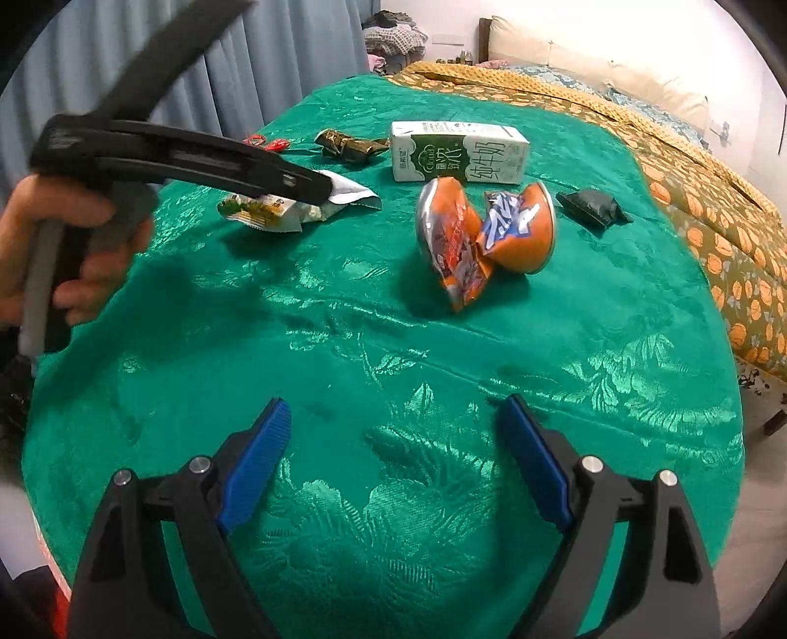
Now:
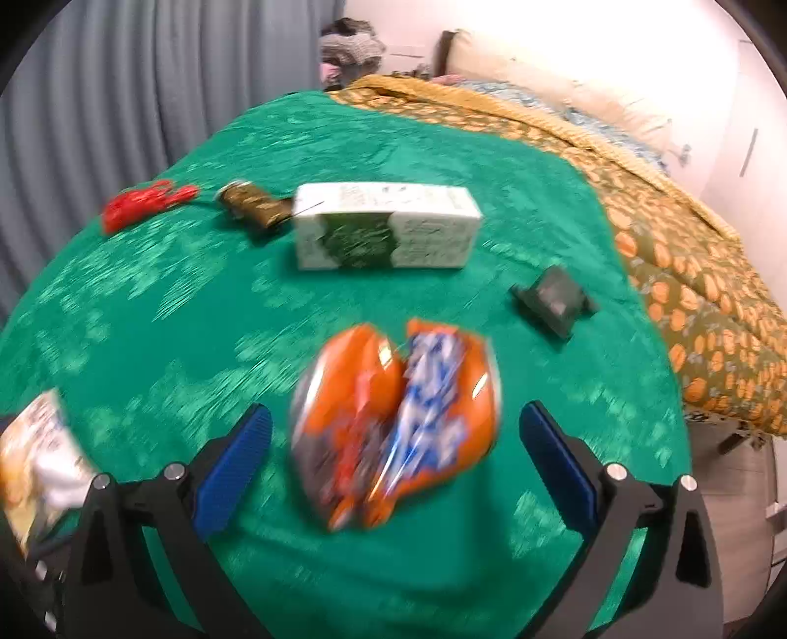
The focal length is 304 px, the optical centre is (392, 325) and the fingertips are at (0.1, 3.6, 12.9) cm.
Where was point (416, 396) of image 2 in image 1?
[497, 212]
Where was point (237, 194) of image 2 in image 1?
[333, 136]
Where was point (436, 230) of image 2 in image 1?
[497, 151]
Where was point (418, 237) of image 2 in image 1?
[485, 155]
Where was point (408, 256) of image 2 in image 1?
[478, 172]
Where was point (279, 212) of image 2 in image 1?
[372, 145]
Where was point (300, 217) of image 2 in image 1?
[396, 137]
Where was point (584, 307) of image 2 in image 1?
[617, 214]
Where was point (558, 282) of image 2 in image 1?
[594, 193]
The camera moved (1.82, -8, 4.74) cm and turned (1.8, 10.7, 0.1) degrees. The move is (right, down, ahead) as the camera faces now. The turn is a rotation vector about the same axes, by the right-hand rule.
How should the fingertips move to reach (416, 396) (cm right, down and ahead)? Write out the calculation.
Match in image 1: (497, 212)
Lens distortion: too large to triangulate
Depth ≈ 10.4 cm
Right of the camera = (x - centre x) * depth / focal length = (416 - 392) * 10.4 / 304 = 0.8 cm
Down from the camera = (y - centre y) * depth / focal length = (396 - 325) * 10.4 / 304 = 2.4 cm
Offset = (right, down, depth) - fingertips = (0.8, 2.4, 10.4) - (0.1, 3.6, 12.9) = (0.7, -1.2, -2.5) cm
Between the fingers? maybe
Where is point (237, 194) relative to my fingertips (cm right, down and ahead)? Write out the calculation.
Match in image 1: (333, 136)
Lens distortion: too large to triangulate
Depth ≈ 21.1 cm
Right of the camera ≈ -12.9 cm
Down from the camera ≈ -10.9 cm
Offset = (right, down, depth) - fingertips = (-12.9, -10.9, 21.1) - (0.1, 3.6, 12.9) = (-13.0, -14.5, 8.2) cm
Between the fingers? no
